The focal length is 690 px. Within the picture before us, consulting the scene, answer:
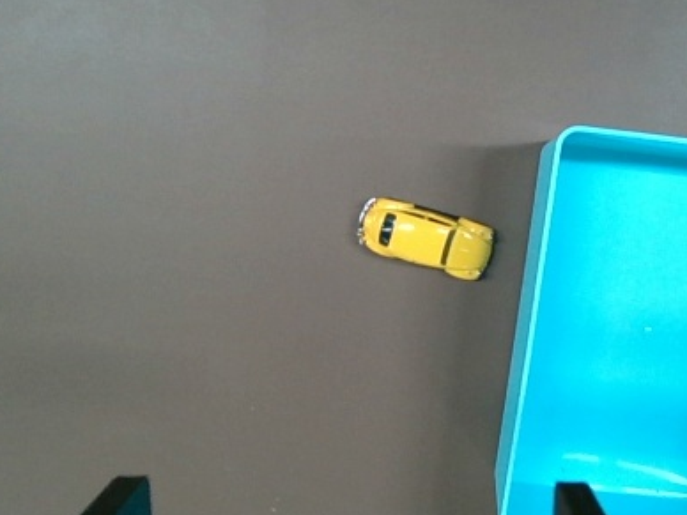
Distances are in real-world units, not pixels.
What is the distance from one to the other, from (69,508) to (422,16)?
0.529 metres

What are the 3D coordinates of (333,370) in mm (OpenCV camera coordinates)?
(-7, 97, 594)

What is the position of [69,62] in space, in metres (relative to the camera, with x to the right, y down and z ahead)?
(-0.219, -0.157, 0.567)

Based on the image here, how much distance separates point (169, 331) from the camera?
0.601 meters

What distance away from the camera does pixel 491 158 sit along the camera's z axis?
54.8cm

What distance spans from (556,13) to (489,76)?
7.1cm

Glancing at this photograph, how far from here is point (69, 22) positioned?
0.561 m

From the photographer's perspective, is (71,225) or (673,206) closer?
(673,206)

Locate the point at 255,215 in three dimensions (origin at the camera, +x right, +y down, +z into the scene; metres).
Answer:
(-0.071, -0.035, 0.575)

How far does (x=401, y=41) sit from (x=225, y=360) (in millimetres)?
304

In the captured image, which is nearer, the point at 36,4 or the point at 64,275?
the point at 36,4

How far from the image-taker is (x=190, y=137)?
0.568 meters

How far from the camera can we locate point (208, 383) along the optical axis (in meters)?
0.606

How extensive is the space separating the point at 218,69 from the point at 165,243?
150 mm

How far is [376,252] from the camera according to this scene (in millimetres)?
571

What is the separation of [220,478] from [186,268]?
192mm

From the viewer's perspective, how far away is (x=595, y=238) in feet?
1.808

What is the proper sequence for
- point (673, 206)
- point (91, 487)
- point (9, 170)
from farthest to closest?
point (91, 487) > point (9, 170) > point (673, 206)

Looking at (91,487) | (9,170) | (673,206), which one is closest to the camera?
(673,206)

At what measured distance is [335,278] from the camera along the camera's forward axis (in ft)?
1.899

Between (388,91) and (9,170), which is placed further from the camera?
(9,170)

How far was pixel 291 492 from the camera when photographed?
2.027ft

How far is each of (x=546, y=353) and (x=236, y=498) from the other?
11.93 inches
